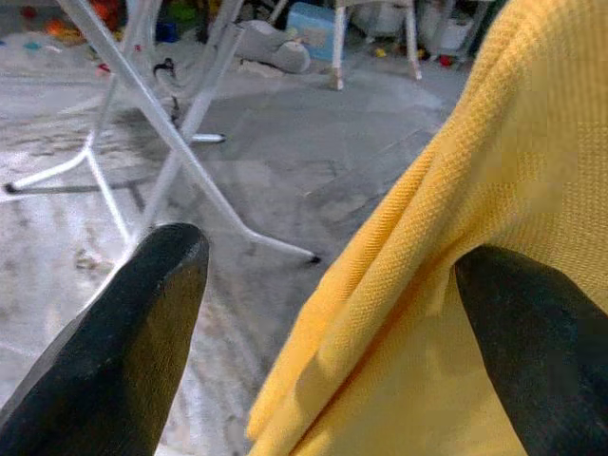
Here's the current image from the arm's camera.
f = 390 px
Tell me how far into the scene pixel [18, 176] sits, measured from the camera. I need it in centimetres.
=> 98.2cm
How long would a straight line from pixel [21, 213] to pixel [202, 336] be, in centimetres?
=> 54.7cm
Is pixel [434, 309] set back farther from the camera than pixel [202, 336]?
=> no
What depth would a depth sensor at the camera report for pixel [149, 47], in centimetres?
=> 75.4cm
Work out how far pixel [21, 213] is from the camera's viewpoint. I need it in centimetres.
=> 91.8cm
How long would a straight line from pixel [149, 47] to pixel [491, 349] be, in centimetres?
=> 85.1cm
